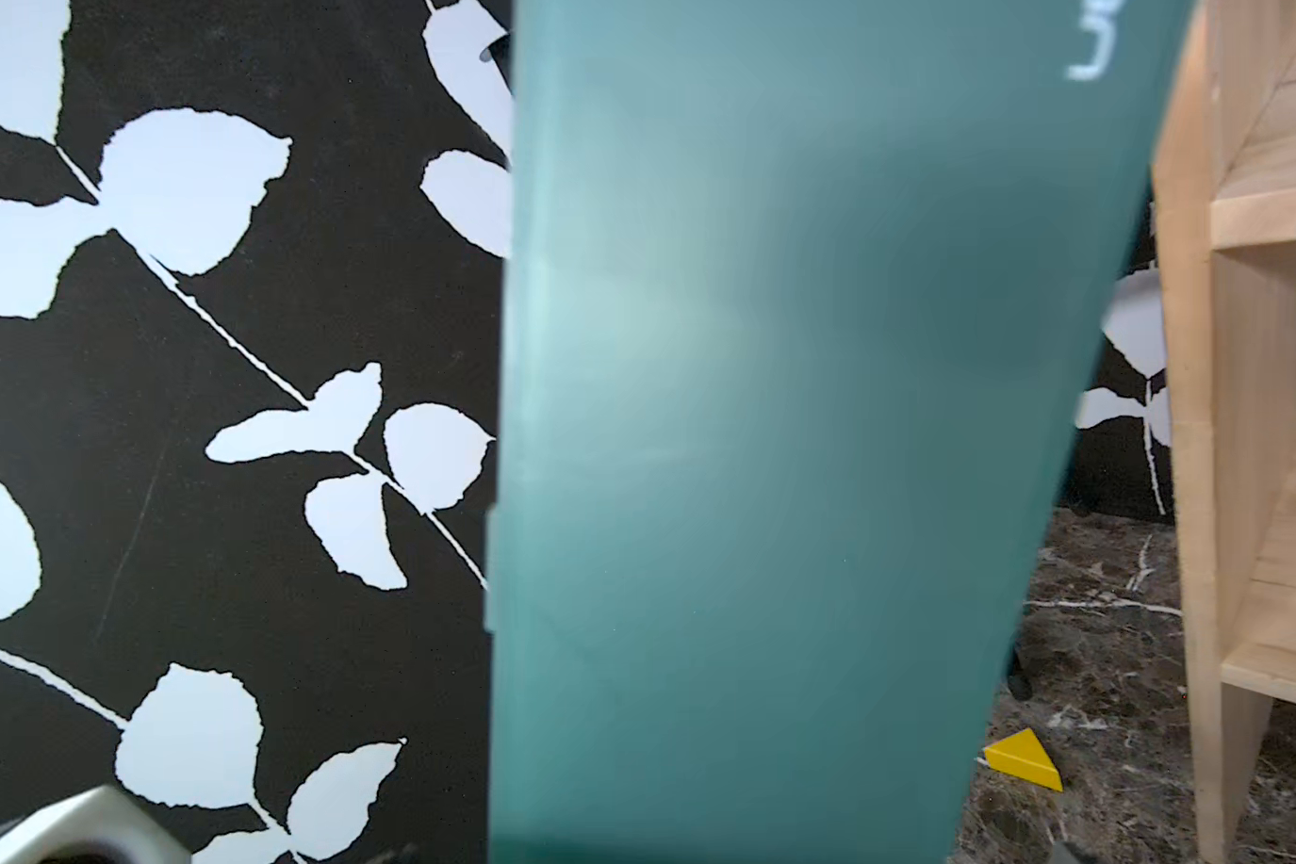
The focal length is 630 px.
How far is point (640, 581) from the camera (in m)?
0.080
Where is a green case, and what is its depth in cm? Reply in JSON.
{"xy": [833, 178], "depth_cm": 6.3}
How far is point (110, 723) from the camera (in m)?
0.401
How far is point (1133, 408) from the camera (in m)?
0.614
